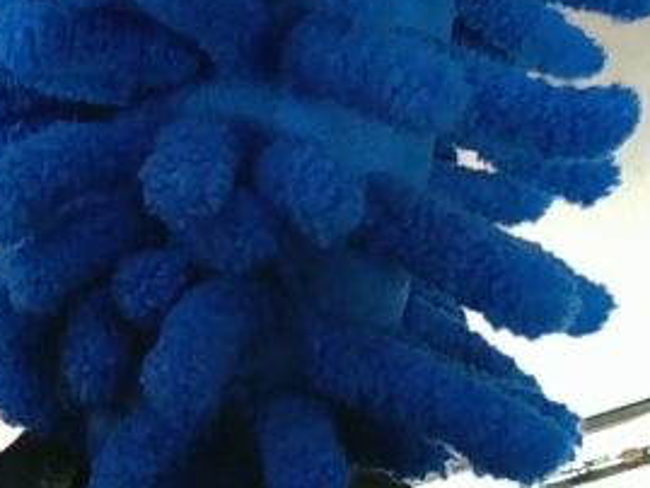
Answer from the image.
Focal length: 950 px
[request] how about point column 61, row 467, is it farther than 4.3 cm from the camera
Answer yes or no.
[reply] yes
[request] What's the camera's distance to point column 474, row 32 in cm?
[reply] 11 cm
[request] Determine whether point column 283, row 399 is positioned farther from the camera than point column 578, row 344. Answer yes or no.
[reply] no
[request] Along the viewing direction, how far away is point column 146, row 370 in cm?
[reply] 9 cm
